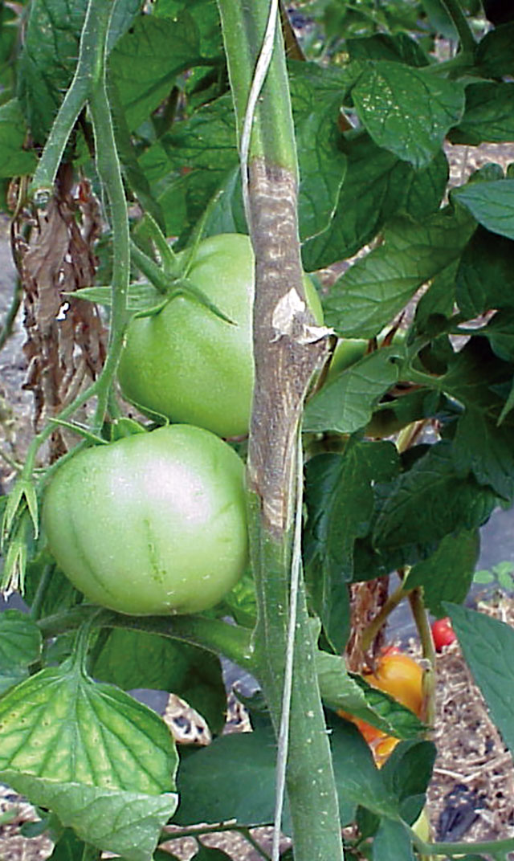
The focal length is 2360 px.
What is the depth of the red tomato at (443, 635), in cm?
246.1
